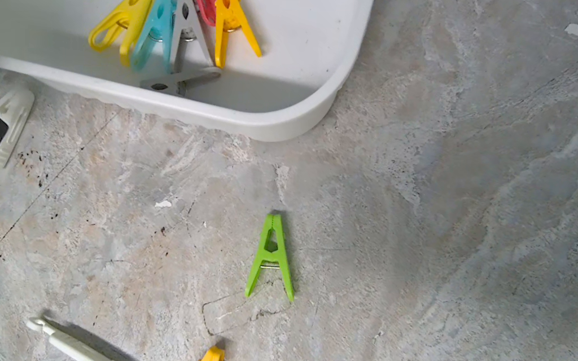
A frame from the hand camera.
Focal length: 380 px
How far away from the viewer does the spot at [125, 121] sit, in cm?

26.1 cm

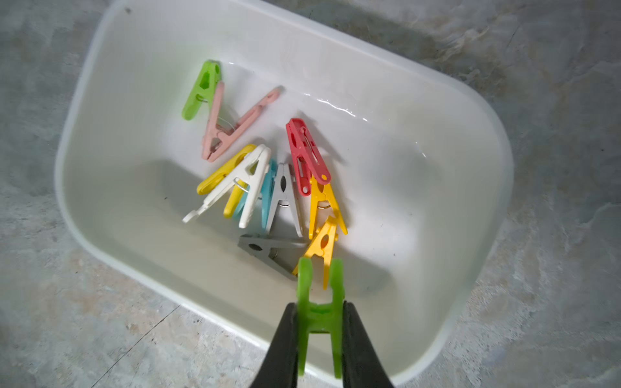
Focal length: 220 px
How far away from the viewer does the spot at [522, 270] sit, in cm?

17.1 cm

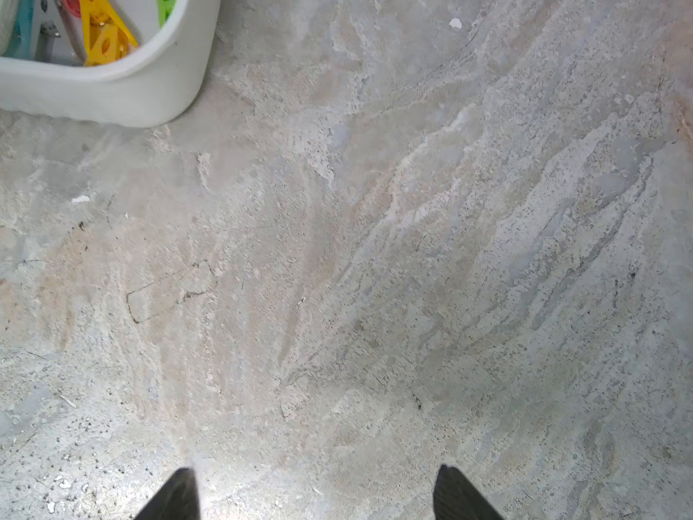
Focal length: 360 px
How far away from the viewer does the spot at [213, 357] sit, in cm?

20.8 cm

